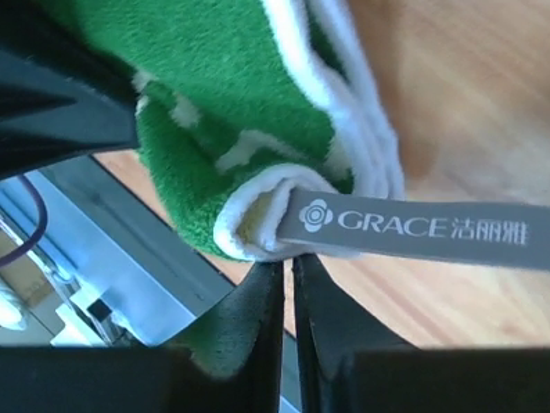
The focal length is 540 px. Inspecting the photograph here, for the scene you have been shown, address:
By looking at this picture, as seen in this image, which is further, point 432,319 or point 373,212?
point 432,319

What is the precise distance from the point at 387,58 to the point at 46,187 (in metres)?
0.42

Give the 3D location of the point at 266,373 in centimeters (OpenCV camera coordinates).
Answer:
(-0.1, 2.6, 8.5)

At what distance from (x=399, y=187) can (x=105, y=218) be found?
0.31m

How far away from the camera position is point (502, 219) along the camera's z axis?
0.10 metres

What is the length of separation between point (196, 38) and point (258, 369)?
3.38 inches

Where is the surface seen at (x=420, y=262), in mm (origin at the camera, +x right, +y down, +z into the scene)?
(45, 17, 166)

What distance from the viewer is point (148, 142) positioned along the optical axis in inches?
6.69

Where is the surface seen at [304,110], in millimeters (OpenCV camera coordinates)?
(7, -23, 125)

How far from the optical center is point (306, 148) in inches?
5.31

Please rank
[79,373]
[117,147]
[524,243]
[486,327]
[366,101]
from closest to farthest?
[79,373]
[524,243]
[366,101]
[486,327]
[117,147]

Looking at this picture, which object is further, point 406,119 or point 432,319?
point 432,319

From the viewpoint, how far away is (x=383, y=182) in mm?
133

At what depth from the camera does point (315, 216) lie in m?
0.12

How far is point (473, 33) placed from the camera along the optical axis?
9.9cm

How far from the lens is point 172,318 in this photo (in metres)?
0.50

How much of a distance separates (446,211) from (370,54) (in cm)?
4.1

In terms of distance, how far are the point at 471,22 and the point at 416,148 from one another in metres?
0.04

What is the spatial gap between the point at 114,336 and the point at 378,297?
2.526 ft

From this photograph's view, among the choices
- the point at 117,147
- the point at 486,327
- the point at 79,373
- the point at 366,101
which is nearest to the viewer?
the point at 79,373

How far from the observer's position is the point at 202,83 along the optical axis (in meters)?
0.14

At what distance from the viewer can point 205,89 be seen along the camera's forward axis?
0.465 ft

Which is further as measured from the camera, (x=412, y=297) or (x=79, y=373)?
(x=412, y=297)
